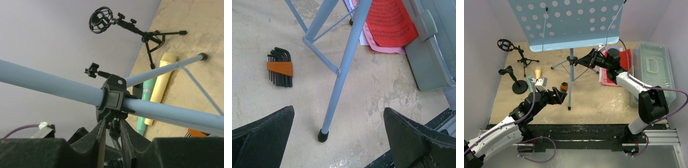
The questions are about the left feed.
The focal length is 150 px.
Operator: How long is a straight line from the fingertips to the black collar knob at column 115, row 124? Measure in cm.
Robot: About 0.7 cm.
